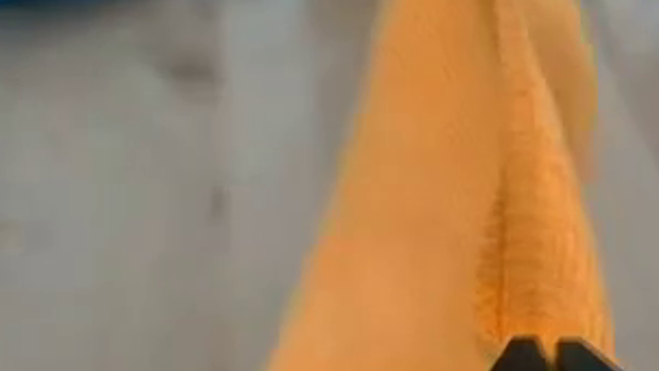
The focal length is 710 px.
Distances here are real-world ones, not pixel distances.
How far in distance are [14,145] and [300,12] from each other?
0.18 m

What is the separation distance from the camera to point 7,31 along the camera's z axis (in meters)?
0.42

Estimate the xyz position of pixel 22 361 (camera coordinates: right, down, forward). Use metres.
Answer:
(-0.115, 0.068, 0.295)

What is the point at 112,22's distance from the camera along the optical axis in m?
0.43

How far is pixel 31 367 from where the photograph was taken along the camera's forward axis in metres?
0.29

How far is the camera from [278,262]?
0.33m

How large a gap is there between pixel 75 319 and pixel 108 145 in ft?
0.32

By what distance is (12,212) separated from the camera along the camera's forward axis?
342 millimetres

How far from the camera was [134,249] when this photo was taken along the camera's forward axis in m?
0.33

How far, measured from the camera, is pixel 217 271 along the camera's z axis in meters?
0.33

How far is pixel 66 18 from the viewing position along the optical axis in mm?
431

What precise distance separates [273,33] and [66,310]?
20.3 cm

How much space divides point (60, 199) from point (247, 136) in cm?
9.1

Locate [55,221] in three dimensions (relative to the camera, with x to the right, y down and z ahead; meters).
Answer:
(-0.116, 0.017, 0.340)

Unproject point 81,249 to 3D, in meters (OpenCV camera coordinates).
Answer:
(-0.103, 0.029, 0.331)

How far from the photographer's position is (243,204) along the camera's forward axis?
353 millimetres
